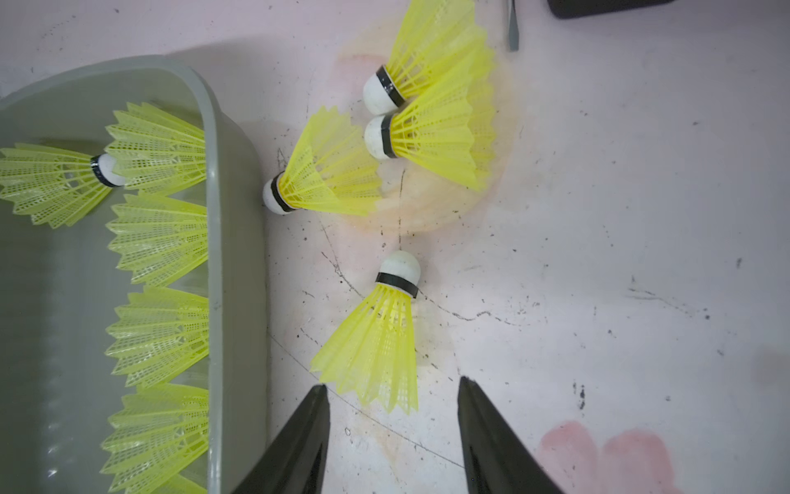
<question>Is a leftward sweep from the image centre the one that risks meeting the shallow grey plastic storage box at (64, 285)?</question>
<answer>yes</answer>
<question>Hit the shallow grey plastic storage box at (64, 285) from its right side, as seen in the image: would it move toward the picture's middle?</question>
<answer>no</answer>
